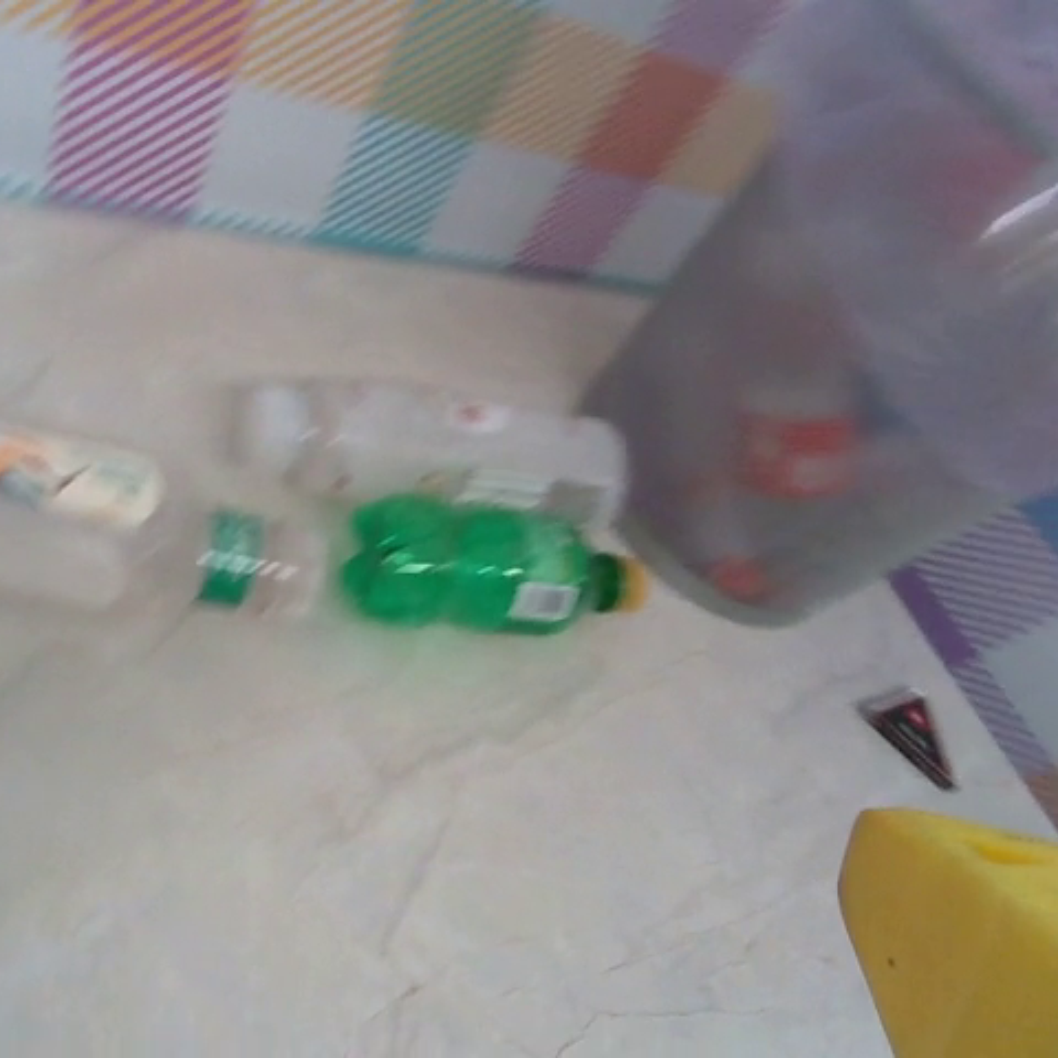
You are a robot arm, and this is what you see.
**Question:** In the robot's view, is the green bottle at column 470, row 563 narrower than 10 cm?
**Answer:** yes

**Question:** Down or up in the picture: which way must the grey translucent bin at column 878, row 331 go to end up at the green bottle at column 470, row 563?
**Answer:** down

**Question:** which direction does the red-labelled bottle at column 790, row 452 need to be dragged to reach the green bottle at column 470, row 563, right or left?
**Answer:** left

**Question:** Determine if the grey translucent bin at column 878, row 331 sits right or left of the green bottle at column 470, row 563 in the picture.
**Answer:** right

